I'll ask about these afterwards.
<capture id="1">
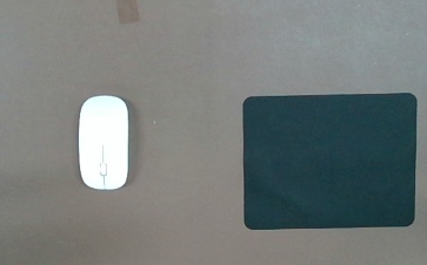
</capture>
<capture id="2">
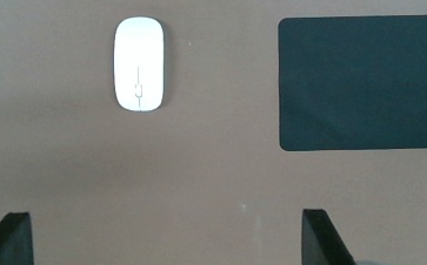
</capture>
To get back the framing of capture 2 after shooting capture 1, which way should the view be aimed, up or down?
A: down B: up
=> A
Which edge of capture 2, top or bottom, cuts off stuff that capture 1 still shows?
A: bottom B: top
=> B
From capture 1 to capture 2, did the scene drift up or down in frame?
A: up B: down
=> A
